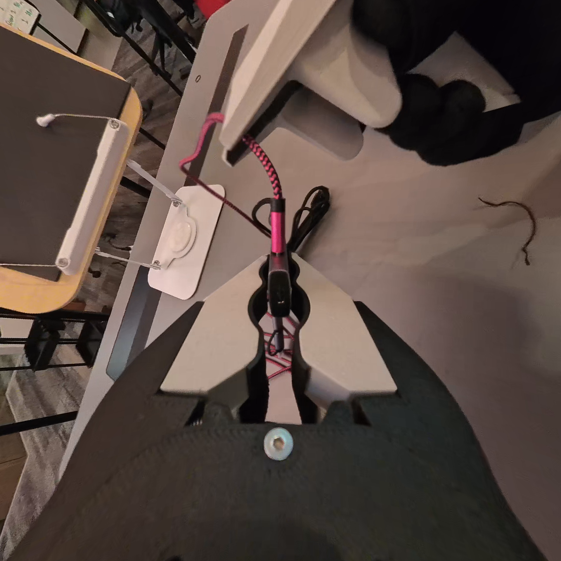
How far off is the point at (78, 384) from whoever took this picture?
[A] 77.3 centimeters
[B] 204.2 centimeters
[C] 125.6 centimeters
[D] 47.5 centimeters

B

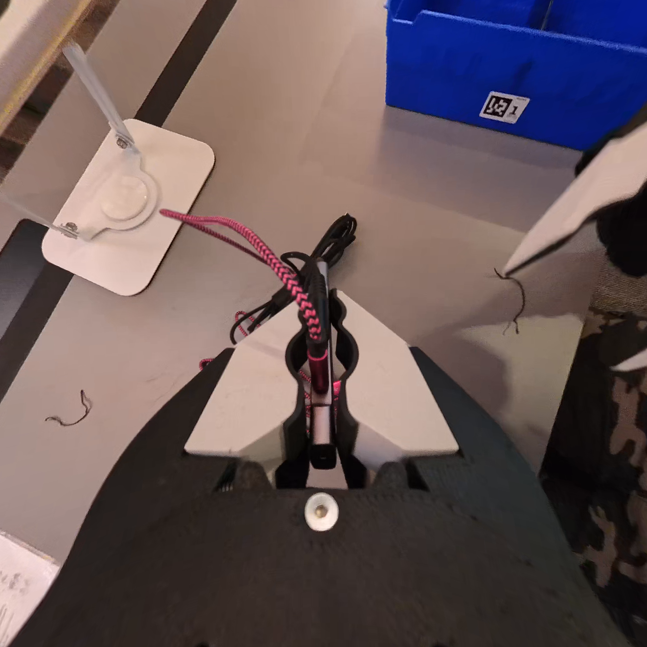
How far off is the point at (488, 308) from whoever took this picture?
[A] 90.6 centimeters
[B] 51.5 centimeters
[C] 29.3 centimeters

C

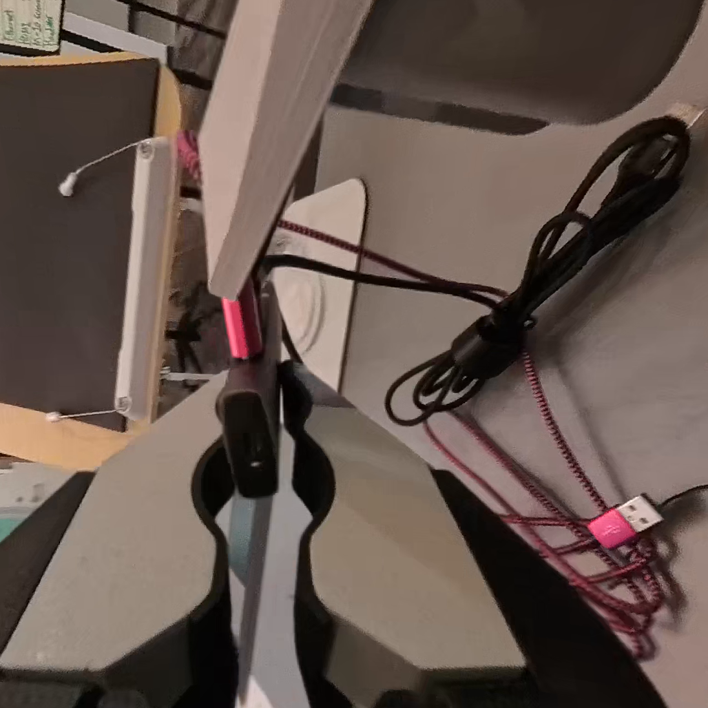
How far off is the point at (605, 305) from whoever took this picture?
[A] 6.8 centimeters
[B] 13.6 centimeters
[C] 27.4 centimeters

C

